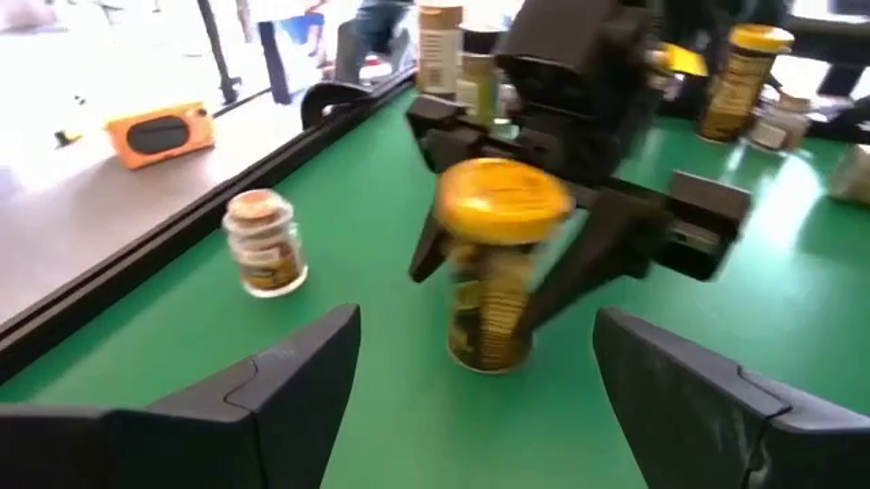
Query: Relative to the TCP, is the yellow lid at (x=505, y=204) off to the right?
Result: Yes.
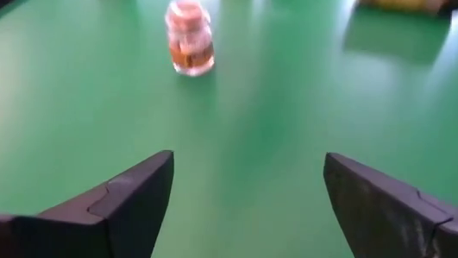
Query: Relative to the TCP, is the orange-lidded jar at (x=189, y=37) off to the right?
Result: No.
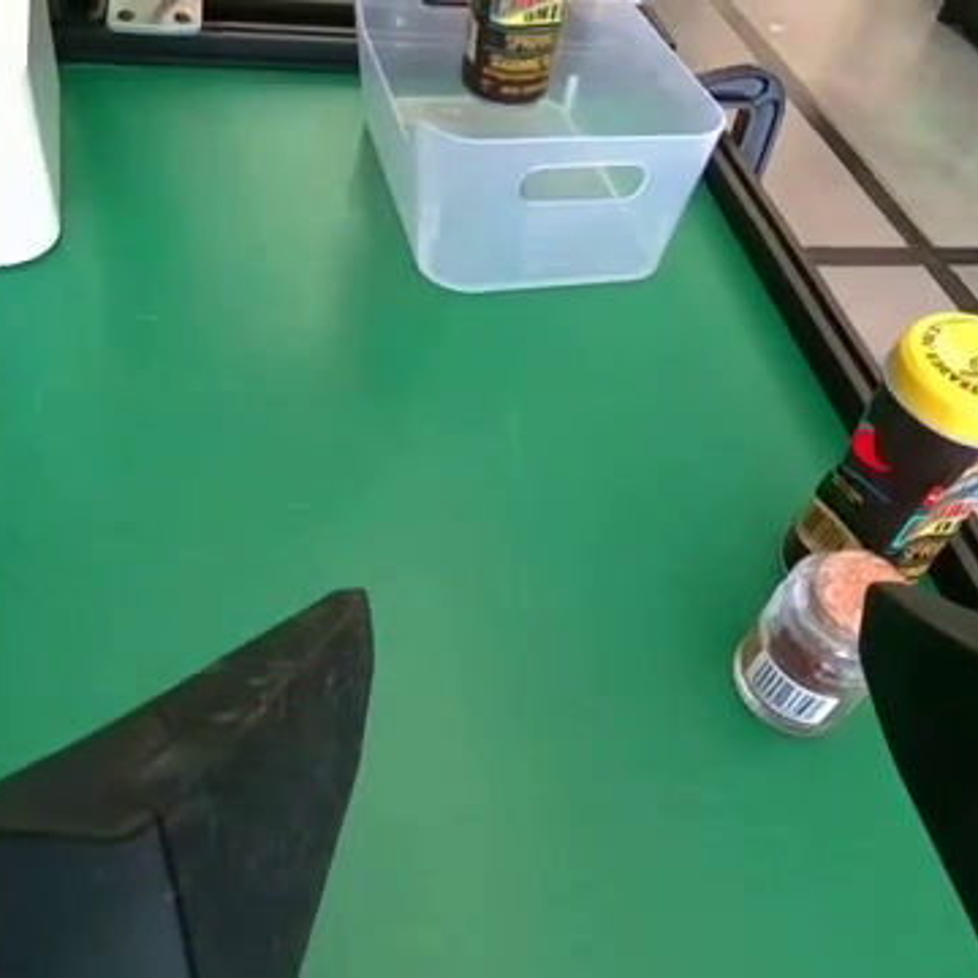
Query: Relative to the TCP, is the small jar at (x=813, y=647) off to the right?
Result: Yes.
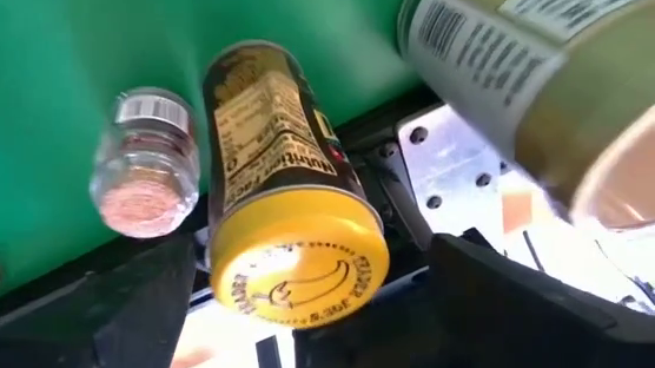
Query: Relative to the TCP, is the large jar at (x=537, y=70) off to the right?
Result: Yes.
